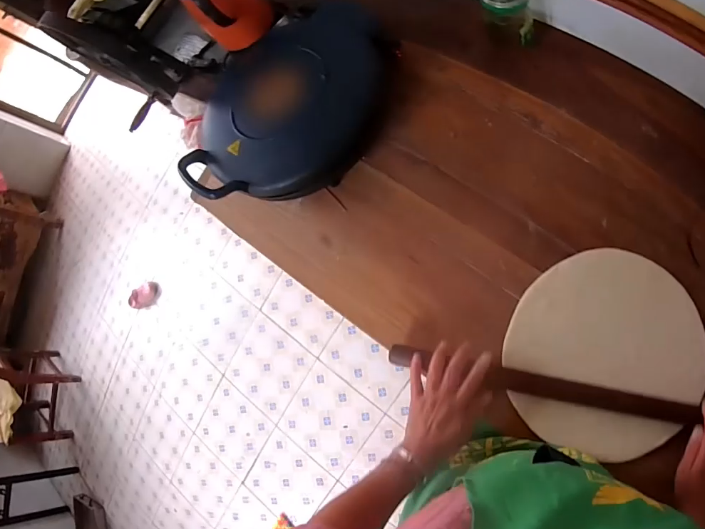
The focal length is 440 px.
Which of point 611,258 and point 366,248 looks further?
point 366,248

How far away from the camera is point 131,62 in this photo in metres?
0.970

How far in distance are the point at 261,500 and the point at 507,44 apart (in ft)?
5.412

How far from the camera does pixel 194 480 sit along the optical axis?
1671 mm

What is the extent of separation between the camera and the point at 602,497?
0.252m

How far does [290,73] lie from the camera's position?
24.70 inches

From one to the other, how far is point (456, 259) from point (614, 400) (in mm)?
293

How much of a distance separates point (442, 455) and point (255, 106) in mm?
569

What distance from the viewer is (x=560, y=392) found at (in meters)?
0.507

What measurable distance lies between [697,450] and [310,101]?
707 mm

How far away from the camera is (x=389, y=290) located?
63.1cm

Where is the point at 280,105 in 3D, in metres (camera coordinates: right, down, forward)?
(-0.111, -0.240, 0.626)

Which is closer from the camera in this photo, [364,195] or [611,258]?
[611,258]

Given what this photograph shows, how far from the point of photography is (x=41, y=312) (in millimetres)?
2536

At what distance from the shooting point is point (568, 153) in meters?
0.567

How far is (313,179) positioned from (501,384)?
384mm

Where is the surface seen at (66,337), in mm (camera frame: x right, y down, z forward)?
(-1799, 378, 2302)

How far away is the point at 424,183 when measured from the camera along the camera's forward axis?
640 millimetres

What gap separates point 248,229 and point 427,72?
398mm

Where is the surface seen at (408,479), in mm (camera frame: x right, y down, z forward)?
(63, 251, 470)
